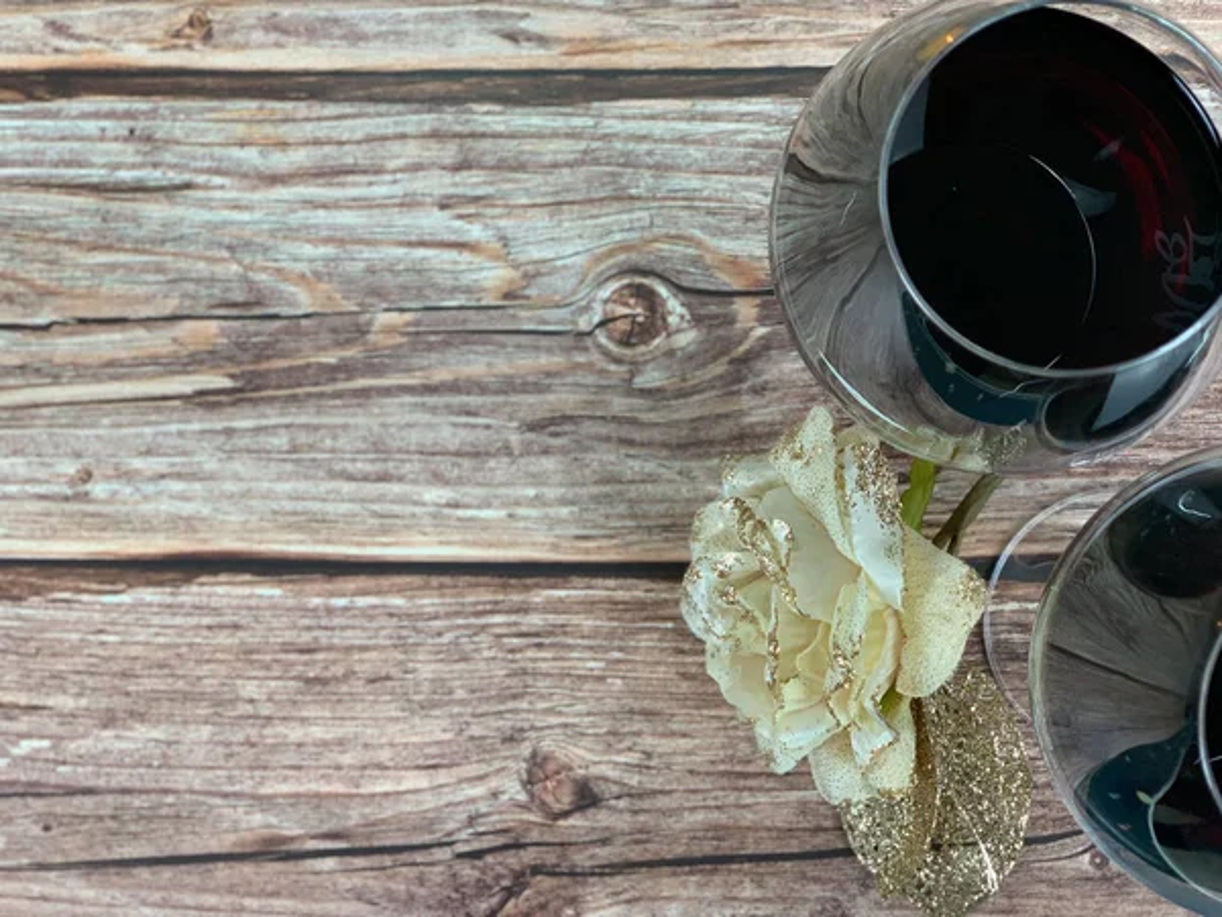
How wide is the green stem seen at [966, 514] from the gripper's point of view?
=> ~5 millimeters
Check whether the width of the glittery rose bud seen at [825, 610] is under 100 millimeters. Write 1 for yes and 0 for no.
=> 1
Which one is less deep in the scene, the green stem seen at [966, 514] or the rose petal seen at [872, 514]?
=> The rose petal
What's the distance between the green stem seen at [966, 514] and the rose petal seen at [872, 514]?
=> ~60 millimeters
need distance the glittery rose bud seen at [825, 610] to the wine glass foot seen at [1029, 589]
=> ~101 millimeters
